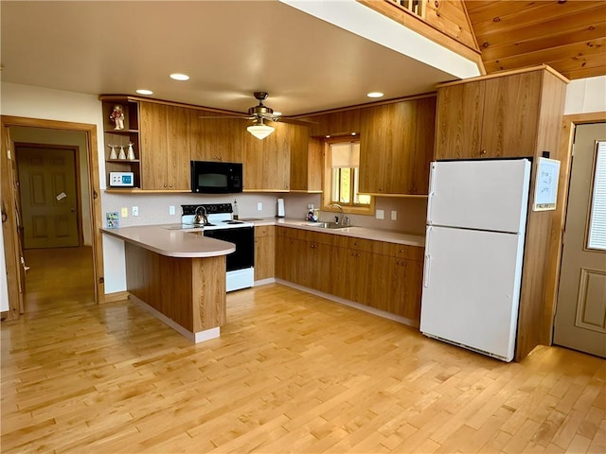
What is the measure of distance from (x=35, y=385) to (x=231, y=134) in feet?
11.5

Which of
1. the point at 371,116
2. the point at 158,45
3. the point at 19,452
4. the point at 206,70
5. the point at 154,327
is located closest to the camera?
the point at 19,452

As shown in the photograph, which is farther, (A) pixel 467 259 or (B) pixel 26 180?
(B) pixel 26 180

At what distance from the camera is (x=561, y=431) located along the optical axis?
221 cm

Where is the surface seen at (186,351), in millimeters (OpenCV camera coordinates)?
(-1007, 1072, 3137)

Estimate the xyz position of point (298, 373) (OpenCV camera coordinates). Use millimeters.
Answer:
(-33, 1129, 2812)

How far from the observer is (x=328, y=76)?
322 cm

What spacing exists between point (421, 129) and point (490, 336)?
2114 mm

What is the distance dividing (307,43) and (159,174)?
8.72 feet

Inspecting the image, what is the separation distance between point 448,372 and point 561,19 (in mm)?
2804

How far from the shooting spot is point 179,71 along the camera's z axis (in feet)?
10.2

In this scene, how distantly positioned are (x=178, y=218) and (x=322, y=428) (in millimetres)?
3501

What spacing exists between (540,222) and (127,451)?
3.35 meters

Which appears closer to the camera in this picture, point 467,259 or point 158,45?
point 158,45

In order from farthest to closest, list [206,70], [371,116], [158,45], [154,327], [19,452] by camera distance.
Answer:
[371,116] → [154,327] → [206,70] → [158,45] → [19,452]

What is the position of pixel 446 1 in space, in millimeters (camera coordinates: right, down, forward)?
(1131, -1781, 2873)

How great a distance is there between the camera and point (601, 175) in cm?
307

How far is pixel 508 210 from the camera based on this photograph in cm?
285

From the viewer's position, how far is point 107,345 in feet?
10.6

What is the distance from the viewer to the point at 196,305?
324cm

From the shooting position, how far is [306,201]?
18.4ft

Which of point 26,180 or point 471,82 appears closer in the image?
point 471,82

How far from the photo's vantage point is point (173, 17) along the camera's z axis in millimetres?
2082
